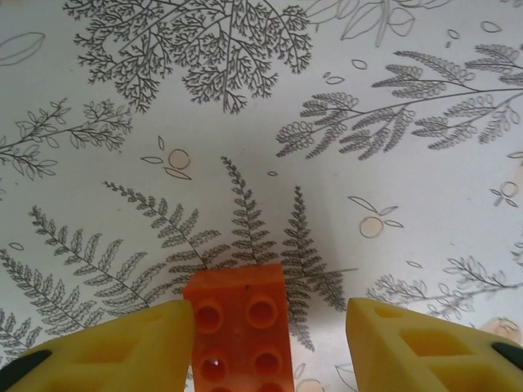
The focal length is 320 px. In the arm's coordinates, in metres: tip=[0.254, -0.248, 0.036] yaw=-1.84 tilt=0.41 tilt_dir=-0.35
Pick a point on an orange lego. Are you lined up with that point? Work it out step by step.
Orange lego: at (238, 336)
Spot straight below the gripper: (270, 309)
Offset right in the picture ≈ -0.010 m
Offset up in the picture ≈ -0.010 m
Picture right, in the arm's axes = (cos(yaw), sin(yaw)) = (cos(-1.84), sin(-1.84)) = (-0.266, -0.964)
Picture up, in the arm's axes = (-sin(yaw), cos(yaw)) = (0.964, -0.266)
Move = offset right × picture right + offset up × picture up = -0.010 × (-0.266, -0.964) + (-0.010) × (0.964, -0.266) = (-0.007, 0.012) m
Target = tip + move = (0.254, -0.248) + (-0.007, 0.012) = (0.247, -0.236) m
Distance to move = √((-0.007)² + 0.012²) = 0.014 m
Lined up (within 0.02 m)? 0.014 < 0.02, so yes
